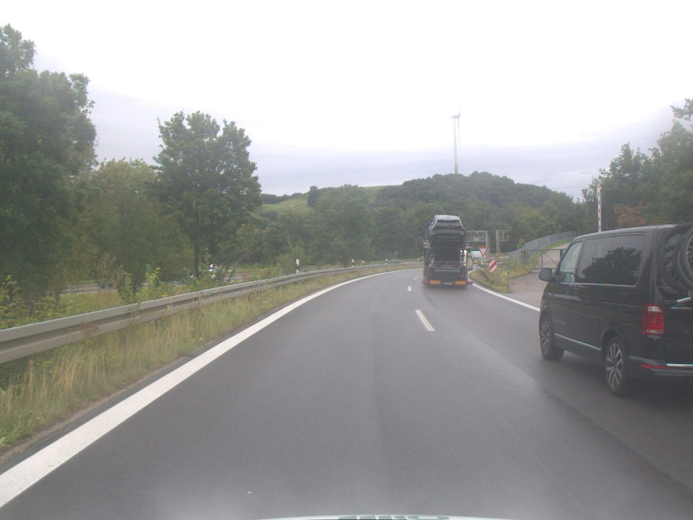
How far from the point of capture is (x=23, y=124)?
2624cm

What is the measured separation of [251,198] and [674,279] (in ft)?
112

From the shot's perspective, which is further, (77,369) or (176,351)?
(176,351)

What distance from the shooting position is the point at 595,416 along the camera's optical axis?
270 inches

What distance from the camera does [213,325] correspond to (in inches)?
507

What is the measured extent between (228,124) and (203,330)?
26181mm

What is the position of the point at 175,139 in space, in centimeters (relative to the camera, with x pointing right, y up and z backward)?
(-904, 608, -3710)

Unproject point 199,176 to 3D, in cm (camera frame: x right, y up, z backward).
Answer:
(-748, 403, -3550)

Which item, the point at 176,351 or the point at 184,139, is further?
the point at 184,139

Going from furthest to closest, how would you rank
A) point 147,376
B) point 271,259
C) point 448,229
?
point 448,229
point 271,259
point 147,376

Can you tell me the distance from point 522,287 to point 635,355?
3170cm

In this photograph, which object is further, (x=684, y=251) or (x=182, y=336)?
(x=182, y=336)

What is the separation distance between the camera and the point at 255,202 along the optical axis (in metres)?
39.4

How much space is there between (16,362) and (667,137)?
8065cm

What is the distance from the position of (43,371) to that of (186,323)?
5392 millimetres

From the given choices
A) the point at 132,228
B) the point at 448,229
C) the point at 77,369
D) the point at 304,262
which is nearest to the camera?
the point at 77,369

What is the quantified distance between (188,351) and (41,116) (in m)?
20.7

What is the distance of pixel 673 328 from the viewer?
256 inches

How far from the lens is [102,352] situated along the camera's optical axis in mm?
9033

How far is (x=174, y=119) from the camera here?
37.9m

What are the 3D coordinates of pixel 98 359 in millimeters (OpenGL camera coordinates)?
(-3008, -1143, -8524)

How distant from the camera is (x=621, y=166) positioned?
79384 mm

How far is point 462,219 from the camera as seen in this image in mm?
35247
